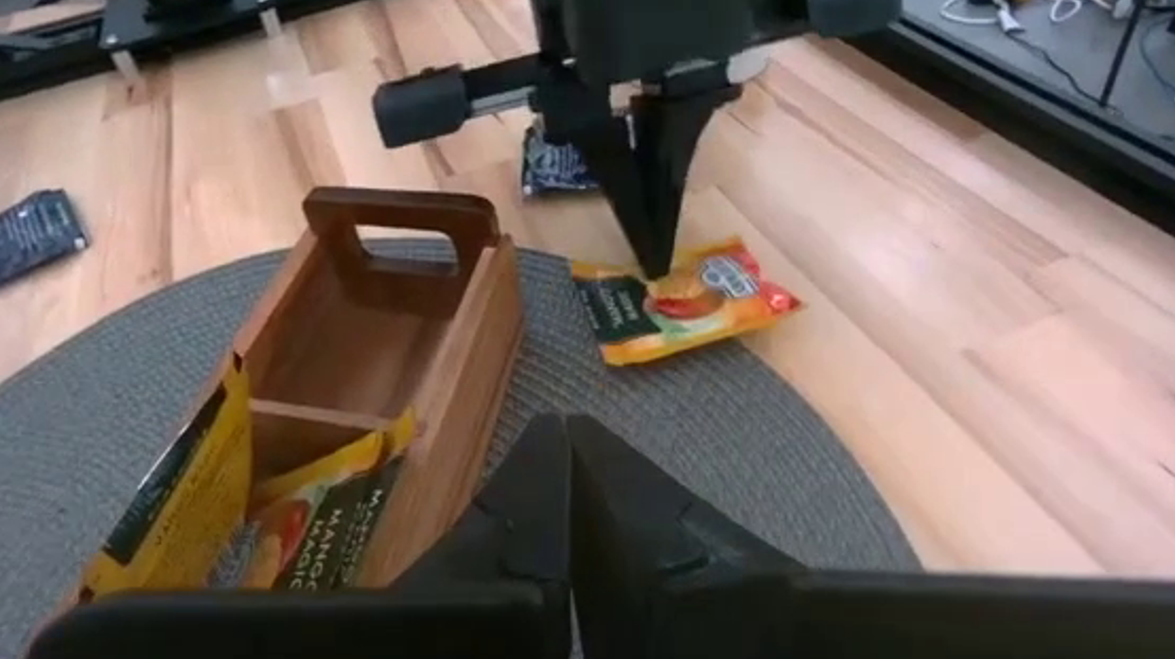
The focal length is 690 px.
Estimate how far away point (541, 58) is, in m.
0.250
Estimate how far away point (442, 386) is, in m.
0.198
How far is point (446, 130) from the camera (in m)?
0.245
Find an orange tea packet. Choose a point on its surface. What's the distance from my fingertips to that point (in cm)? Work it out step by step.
Where the fingertips would meet: at (566, 445), depth ~ 10.9 cm
Orange tea packet: at (658, 316), depth ~ 25.5 cm
Ahead = object depth - fingertip depth = 25.5 - 10.9 = 14.6 cm
Right of the fingertips ~ 4.8 cm
Down from the fingertips ~ -2.3 cm
Straight-line distance = sqrt(ahead**2 + right**2 + down**2) = sqrt(14.6**2 + 4.8**2 + (-2.3)**2) = 15.5 cm
